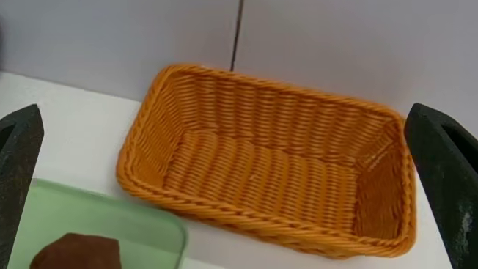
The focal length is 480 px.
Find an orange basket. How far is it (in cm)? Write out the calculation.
Pixel: (251, 218)
Edge pixels: (128, 131), (415, 194)
Size in pixels = √((415 − 128)² + (194 − 131)²) = 294 px
True size ≈ 29.9 cm
Depth = focal length × true size / size in pixels = 480 × 29.9 / 294 = 48.8 cm
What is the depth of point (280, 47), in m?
0.53
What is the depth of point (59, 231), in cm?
52.5
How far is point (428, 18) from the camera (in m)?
0.46
